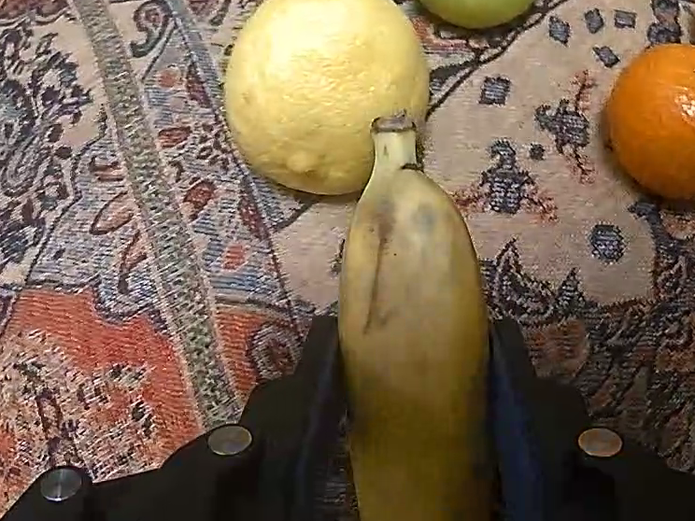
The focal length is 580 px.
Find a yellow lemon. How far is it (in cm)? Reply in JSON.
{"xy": [329, 58], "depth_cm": 13.0}
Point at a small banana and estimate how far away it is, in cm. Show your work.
Location: (412, 311)
Edge pixels: (343, 358), (488, 348)
Size in pixels = √((488 − 343)² + (358 − 348)²) = 145 px
Real size ≈ 2.7 cm
Distance = focal length × real size / size in pixels = 580 × 2.7 / 145 = 10.8 cm
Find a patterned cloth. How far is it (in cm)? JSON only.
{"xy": [44, 260], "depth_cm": 14.9}
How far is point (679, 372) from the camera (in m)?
0.136
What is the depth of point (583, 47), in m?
0.193
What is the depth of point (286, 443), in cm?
7.8
